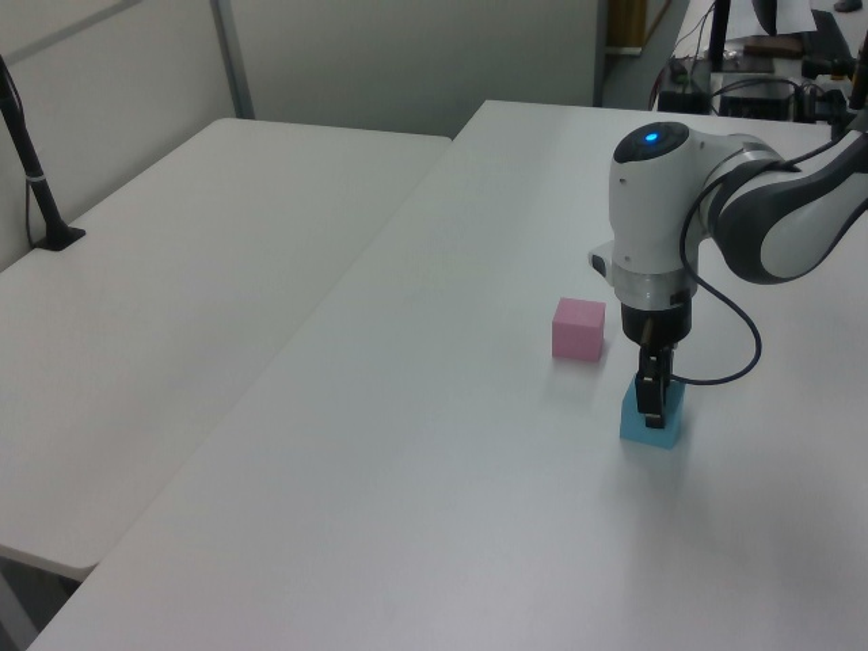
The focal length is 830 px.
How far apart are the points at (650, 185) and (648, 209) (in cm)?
2.5
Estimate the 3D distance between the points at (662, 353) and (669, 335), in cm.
2.8
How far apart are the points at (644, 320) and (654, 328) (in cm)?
1.4
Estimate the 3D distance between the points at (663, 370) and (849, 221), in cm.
26.7
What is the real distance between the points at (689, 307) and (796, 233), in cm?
18.5
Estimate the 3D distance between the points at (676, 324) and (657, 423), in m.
0.137
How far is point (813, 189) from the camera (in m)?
0.716
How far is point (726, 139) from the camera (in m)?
0.808
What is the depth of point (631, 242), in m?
0.825
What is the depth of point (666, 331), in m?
0.885
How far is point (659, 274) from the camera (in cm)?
83.3
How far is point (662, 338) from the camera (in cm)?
89.0
